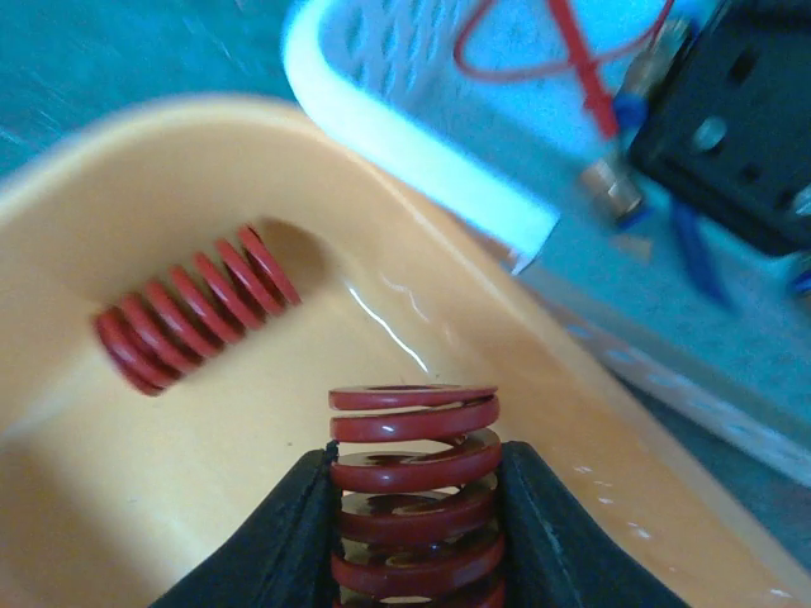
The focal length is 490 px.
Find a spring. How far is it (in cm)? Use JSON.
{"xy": [159, 335], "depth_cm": 13.2}
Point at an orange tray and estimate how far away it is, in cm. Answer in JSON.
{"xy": [124, 484], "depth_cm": 14.7}
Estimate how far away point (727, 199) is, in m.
0.158
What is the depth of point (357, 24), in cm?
10.7
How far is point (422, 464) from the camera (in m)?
0.079
